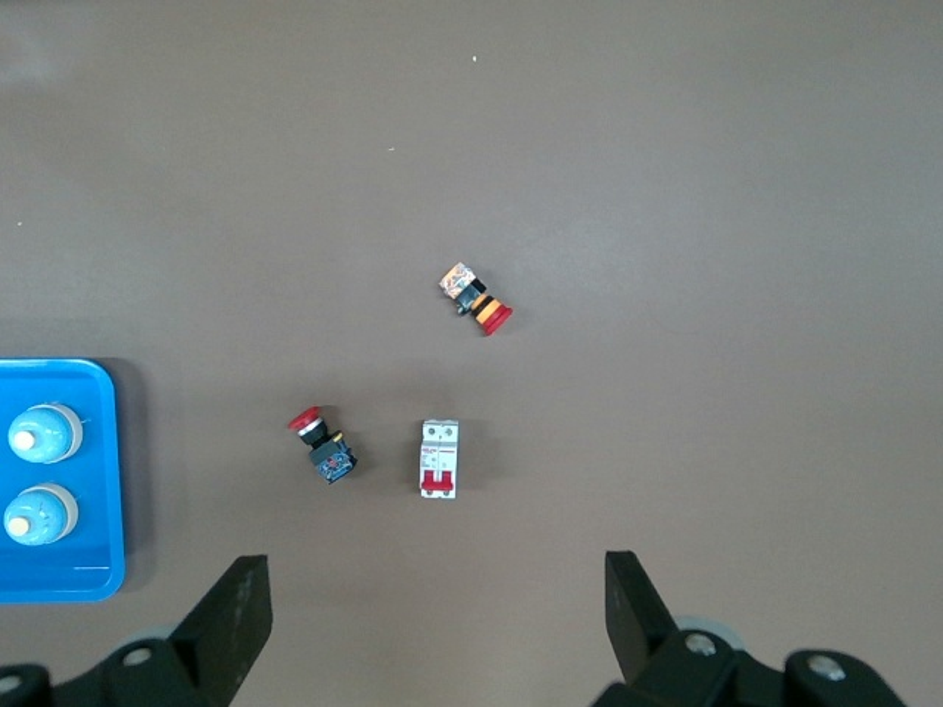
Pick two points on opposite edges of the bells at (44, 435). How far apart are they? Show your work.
Real size ~ 6.0 cm
Opposite edges: (44, 405), (44, 463)
Apparent size = 463 - 405 = 58 px
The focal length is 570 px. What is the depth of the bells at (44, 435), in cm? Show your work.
Distance = focal length * real size / apparent size = 570 * 6.0 / 58 = 59.0 cm
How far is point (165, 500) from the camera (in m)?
0.63
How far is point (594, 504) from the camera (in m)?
0.63
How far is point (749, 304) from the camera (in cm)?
61.3
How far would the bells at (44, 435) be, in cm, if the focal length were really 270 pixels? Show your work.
Distance = focal length * real size / apparent size = 270 * 6.0 / 58 = 27.9 cm
